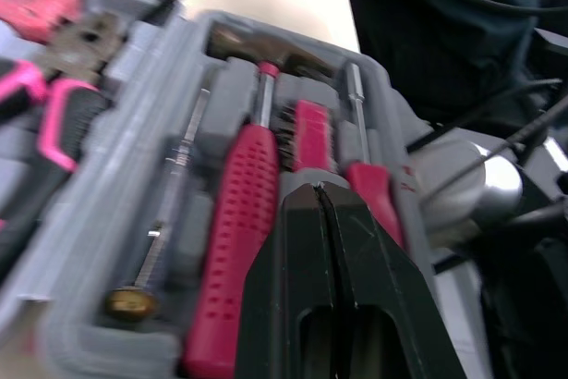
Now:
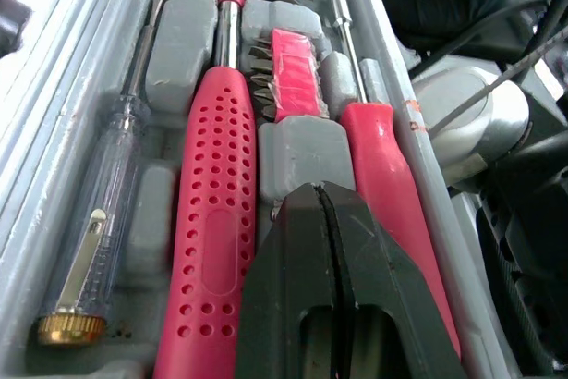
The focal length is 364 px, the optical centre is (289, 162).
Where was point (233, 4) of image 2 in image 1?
[268, 76]
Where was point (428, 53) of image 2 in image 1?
[439, 124]
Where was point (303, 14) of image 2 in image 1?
[323, 89]
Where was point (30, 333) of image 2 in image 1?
[105, 301]
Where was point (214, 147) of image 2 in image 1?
[244, 185]
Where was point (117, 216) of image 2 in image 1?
[169, 229]
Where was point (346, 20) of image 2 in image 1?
[358, 97]
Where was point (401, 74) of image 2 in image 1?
[399, 143]
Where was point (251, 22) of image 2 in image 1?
[282, 92]
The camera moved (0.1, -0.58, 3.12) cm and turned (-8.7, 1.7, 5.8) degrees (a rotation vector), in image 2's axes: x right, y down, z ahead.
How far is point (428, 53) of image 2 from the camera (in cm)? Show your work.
In image 1: (439, 124)
Lens distortion: small
Without the rotation = (439, 124) rotated by (8.7, -1.7, -5.8) degrees = (423, 53)
Disparity in x = 423 - 428 = -5 px, too small to triangulate
Depth by eye ≈ 83.6 cm
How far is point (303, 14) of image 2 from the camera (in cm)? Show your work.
In image 1: (323, 89)
Lens distortion: small
Without the rotation = (323, 89) rotated by (8.7, -1.7, -5.8) degrees = (303, 27)
Disparity in y = 27 - 14 = 13 px
Pixels from centre = 27 - 162 = -135 px
Depth = (focal length * move down - pixels from centre * move ahead) / disparity = (364 * (-0.58) - (-135) * 3.12) / 13 = (-211.12 - (-421.2)) / 13 = 210.08 / 13 = 16.2 cm
